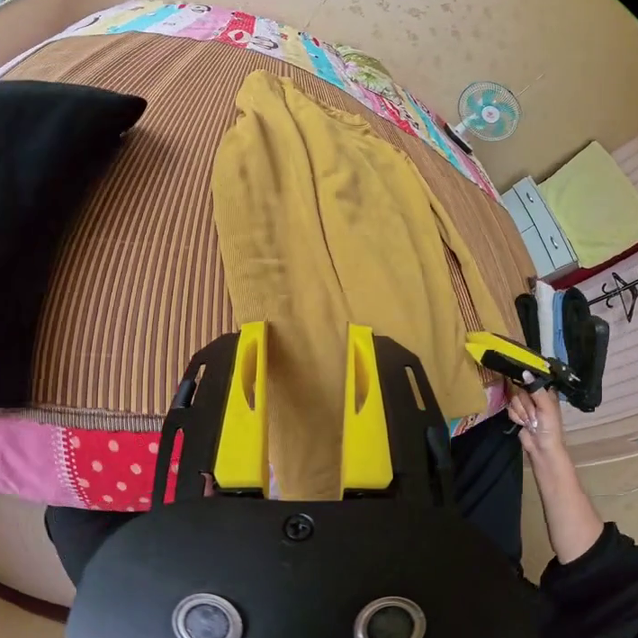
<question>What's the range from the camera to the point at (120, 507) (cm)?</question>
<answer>15.1 cm</answer>
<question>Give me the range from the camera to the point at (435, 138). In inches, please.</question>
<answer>45.9 in</answer>
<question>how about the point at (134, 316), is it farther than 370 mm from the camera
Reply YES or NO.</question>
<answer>NO</answer>
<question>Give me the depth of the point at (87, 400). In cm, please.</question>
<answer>15.3 cm</answer>
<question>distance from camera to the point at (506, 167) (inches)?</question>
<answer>78.3 in</answer>
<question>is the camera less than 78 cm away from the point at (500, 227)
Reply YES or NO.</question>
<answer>NO</answer>
